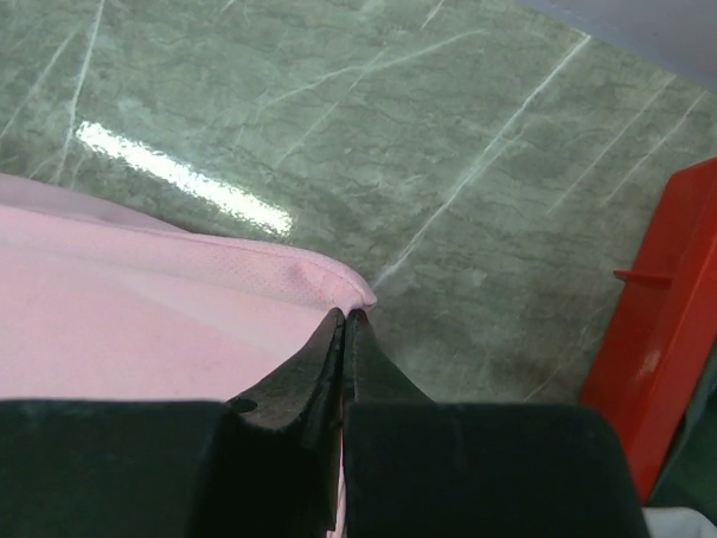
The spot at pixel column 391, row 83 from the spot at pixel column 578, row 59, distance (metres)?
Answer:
0.093
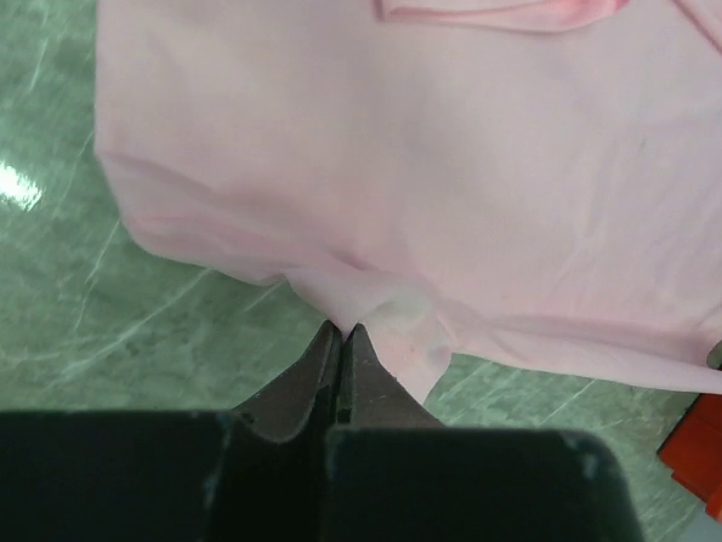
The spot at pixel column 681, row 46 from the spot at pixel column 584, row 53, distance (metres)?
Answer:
0.089
